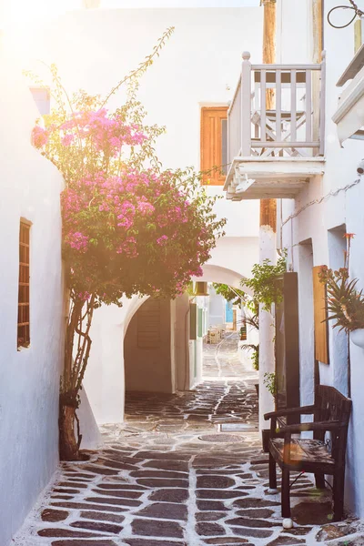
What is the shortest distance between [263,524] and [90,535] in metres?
1.63

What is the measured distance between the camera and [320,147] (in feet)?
26.4

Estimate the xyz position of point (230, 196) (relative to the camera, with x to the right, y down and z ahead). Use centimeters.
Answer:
(67, -107, 960)

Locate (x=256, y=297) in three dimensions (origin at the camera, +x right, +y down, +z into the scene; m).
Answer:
(1.19, 0.39, 11.15)

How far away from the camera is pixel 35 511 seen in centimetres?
673

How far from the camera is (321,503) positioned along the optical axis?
6.92 meters

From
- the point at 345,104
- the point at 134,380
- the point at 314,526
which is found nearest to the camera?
the point at 345,104

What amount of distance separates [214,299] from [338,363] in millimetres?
50555

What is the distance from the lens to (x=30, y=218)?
22.6ft

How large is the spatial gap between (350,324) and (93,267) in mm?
3928

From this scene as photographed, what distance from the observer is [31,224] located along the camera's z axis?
7066mm

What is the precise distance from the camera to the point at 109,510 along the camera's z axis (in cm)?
696

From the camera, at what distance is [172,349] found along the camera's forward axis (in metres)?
19.5

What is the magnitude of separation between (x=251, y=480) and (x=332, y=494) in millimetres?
1722

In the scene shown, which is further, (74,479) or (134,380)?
(134,380)

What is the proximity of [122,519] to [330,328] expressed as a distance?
2.92 m

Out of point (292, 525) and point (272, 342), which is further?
point (272, 342)

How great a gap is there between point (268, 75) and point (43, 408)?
551 cm

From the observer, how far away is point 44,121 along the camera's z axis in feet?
31.6

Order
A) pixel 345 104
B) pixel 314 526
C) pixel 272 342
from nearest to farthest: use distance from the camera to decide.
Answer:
pixel 345 104
pixel 314 526
pixel 272 342

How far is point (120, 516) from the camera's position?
6.74 meters

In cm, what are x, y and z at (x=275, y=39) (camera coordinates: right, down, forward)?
(159, -397, 1179)

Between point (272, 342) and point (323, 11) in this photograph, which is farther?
point (272, 342)
